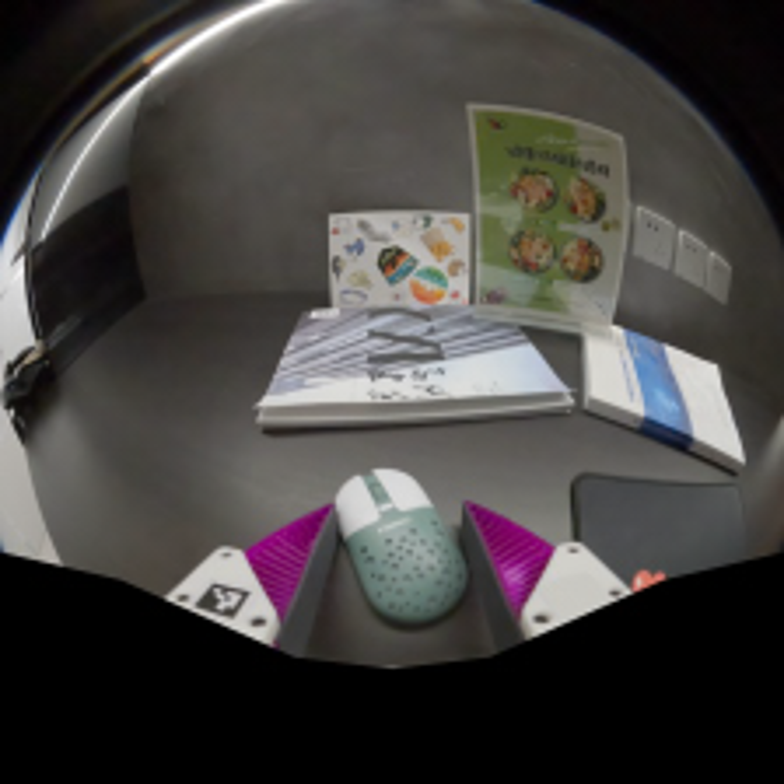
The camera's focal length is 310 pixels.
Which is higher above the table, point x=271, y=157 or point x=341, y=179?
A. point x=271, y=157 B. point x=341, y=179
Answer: A. point x=271, y=157
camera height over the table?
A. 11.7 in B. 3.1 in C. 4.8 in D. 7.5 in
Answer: D. 7.5 in
